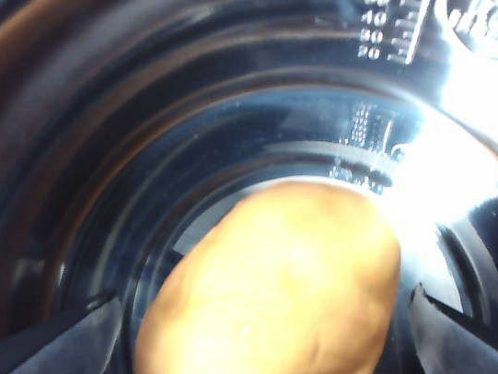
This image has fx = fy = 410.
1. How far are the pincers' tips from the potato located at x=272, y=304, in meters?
Approximately 0.05 m
